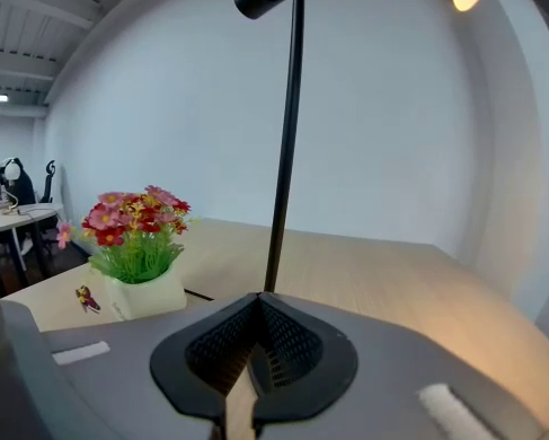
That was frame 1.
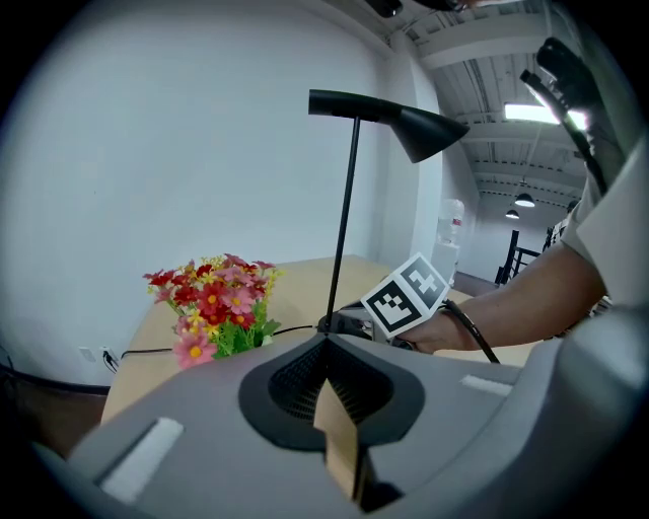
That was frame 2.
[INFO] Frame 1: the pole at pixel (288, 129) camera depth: 11.7 cm
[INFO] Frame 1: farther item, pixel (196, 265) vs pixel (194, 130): pixel (194, 130)
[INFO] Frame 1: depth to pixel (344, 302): 26.9 cm
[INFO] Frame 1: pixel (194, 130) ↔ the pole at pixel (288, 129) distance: 72.5 cm
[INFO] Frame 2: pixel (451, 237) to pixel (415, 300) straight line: 168.3 cm
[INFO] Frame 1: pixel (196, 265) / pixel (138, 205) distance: 22.7 cm
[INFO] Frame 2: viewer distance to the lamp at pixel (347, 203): 23.8 cm
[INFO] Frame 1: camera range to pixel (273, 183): 62.4 cm
